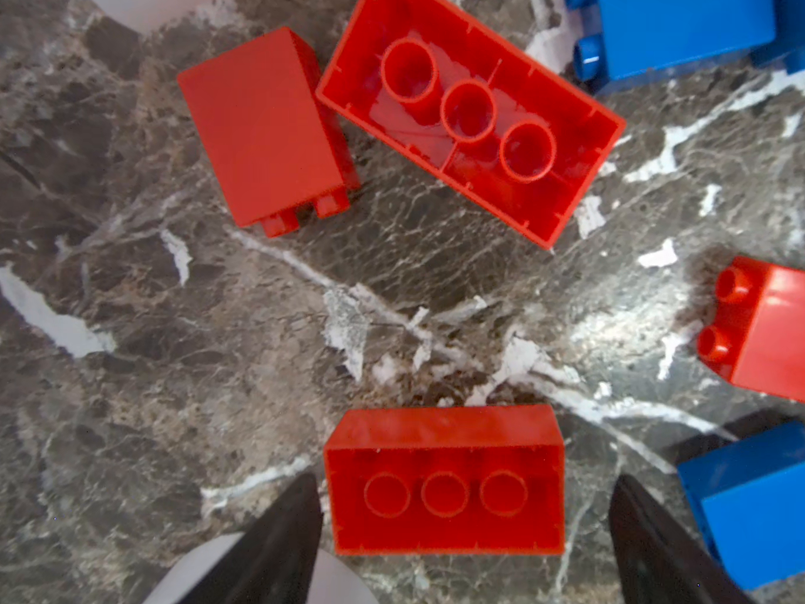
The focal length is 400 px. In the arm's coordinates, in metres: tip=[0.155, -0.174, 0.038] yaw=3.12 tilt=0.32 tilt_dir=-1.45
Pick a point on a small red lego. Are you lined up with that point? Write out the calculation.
Small red lego: pixel (803, 336)
Going straight down, the gripper lands at: (461, 463)
Offset right in the picture: about 0.089 m
Offset up in the picture: about 0.033 m
Picture right, in the arm's axes = (cos(yaw), sin(yaw)) = (cos(3.12), sin(3.12)) = (-1.000, 0.022)
Picture up, in the arm's axes = (-sin(yaw), cos(yaw)) = (-0.022, -1.000)
Move = offset right * picture right + offset up * picture up = 0.089 * (-1.000, 0.022) + 0.033 * (-0.022, -1.000) = (-0.090, -0.031) m
Target = tip + move = (0.155, -0.174) + (-0.090, -0.031) = (0.065, -0.205) m
Distance to move = sqrt((-0.090)^2 + (-0.031)^2) = 0.095 m
Lined up (within 0.02 m)? 0.095 >= 0.02, so no
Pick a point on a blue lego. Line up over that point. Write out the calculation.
Blue lego: pixel (780, 513)
Going straight down, the gripper lands at: (461, 463)
Offset right in the picture: about 0.089 m
Offset up in the picture: about -0.015 m
Picture right, in the arm's axes = (cos(yaw), sin(yaw)) = (cos(3.12), sin(3.12)) = (-1.000, 0.022)
Picture up, in the arm's axes = (-sin(yaw), cos(yaw)) = (-0.022, -1.000)
Move = offset right * picture right + offset up * picture up = 0.089 * (-1.000, 0.022) + (-0.015) * (-0.022, -1.000) = (-0.089, 0.017) m
Target = tip + move = (0.155, -0.174) + (-0.089, 0.017) = (0.066, -0.157) m
Distance to move = sqrt((-0.089)^2 + 0.017^2) = 0.091 m
Lined up to begin with (within 0.02 m)? 0.091 >= 0.02, so no
